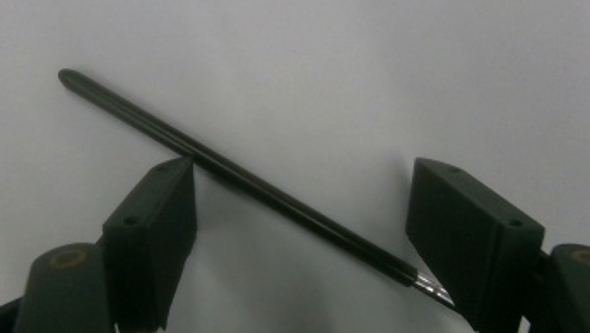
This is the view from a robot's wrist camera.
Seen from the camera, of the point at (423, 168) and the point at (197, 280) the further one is the point at (197, 280).
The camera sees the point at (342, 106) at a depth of 12 cm.
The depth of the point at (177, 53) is 11 cm.
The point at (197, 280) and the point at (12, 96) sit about 8 cm from each other.
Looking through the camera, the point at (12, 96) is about 11 cm away.
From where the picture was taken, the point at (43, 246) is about 11 cm away.
